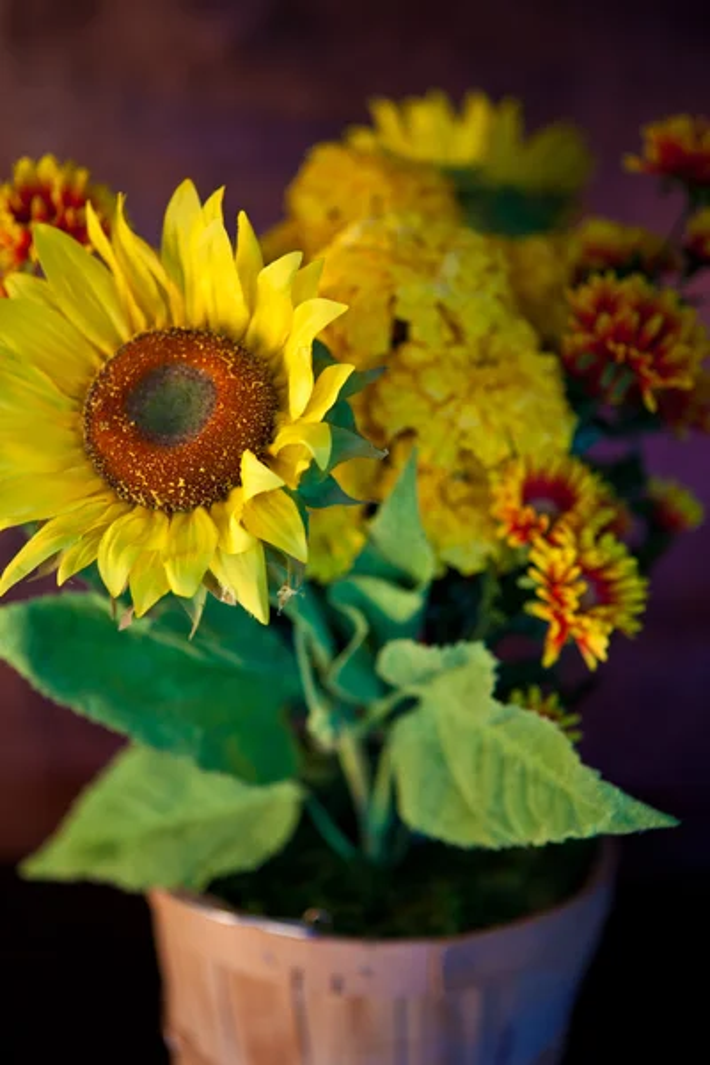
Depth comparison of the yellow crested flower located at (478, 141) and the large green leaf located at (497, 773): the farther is the yellow crested flower.
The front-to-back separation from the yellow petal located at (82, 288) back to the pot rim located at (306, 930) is 101 millimeters.
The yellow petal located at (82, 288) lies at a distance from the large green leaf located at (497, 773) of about 212 millimeters.
